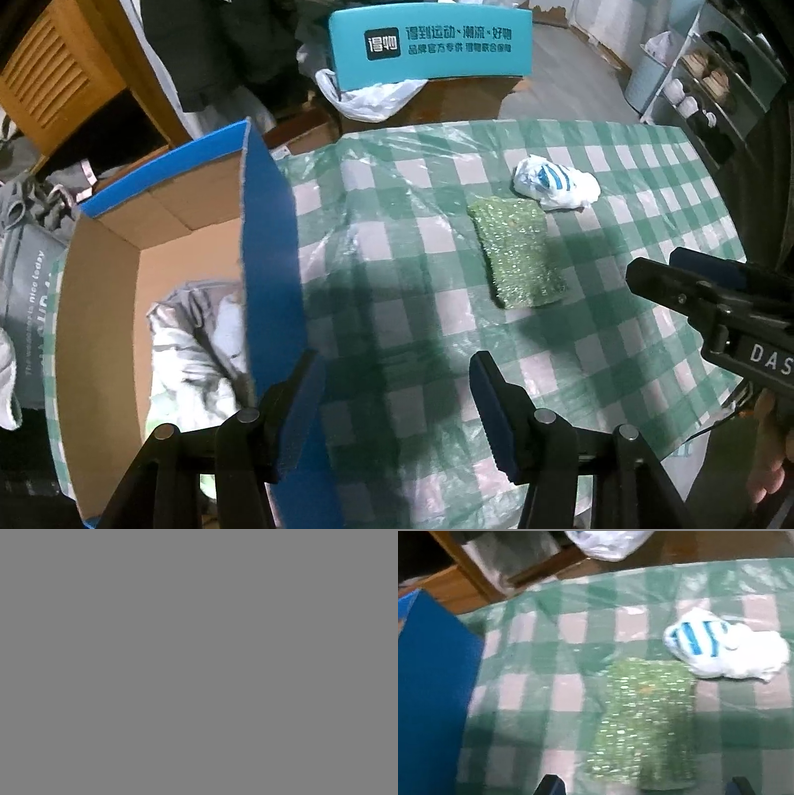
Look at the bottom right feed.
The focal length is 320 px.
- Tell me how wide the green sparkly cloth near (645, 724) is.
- 7.6 centimeters
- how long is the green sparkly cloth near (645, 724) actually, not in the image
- 10.7 centimeters
